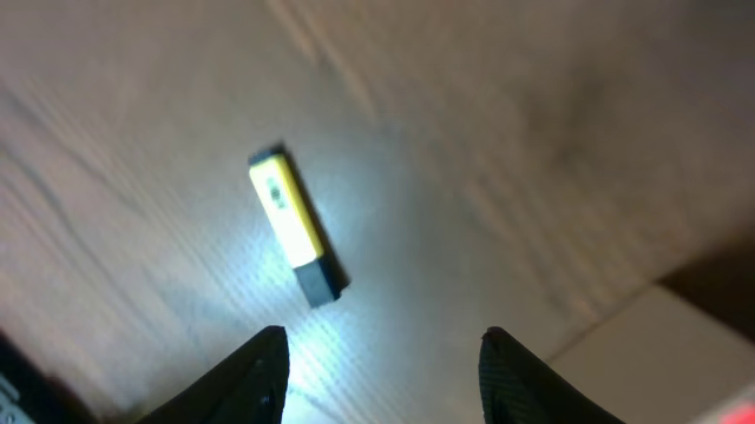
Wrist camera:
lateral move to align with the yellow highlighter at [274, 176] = Left by 0.07 meters
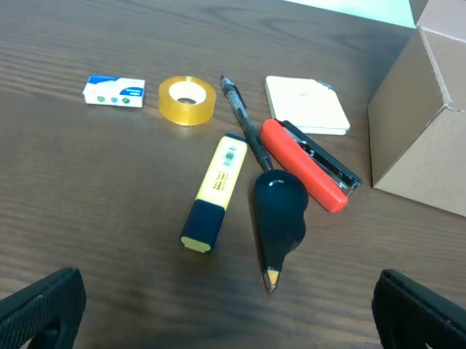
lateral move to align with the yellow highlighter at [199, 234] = Left by 0.02 meters
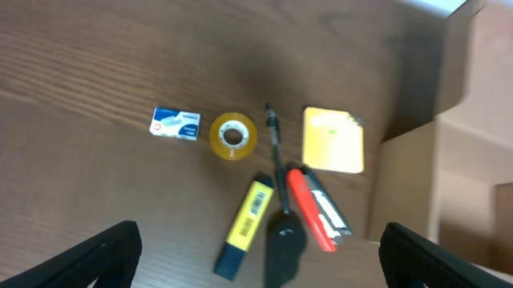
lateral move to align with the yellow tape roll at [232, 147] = Left by 0.03 meters
